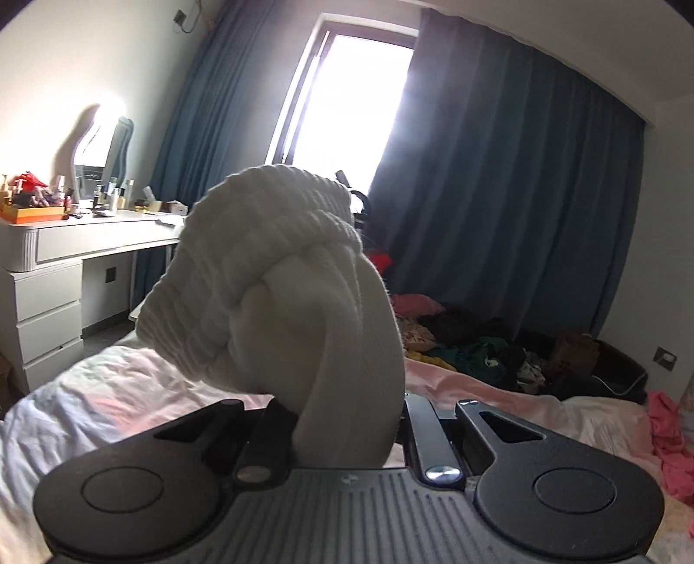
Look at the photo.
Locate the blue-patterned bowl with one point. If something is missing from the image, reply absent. absent
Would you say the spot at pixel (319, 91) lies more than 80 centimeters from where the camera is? yes
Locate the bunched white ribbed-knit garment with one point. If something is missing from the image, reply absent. (277, 295)
